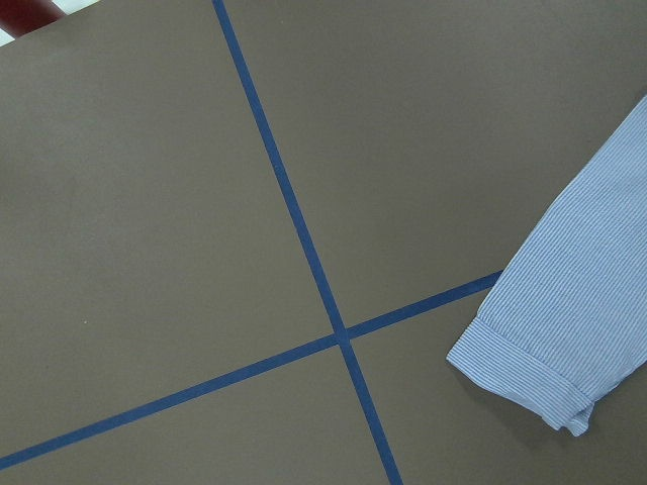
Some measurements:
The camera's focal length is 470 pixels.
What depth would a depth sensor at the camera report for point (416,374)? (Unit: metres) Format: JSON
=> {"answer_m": 0.394}
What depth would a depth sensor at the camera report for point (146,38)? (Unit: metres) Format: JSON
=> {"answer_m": 0.467}
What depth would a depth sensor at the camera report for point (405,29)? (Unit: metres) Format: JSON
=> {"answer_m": 0.434}
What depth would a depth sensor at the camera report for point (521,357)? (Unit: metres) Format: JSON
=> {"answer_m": 0.375}
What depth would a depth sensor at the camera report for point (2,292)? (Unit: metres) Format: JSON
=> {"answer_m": 0.451}
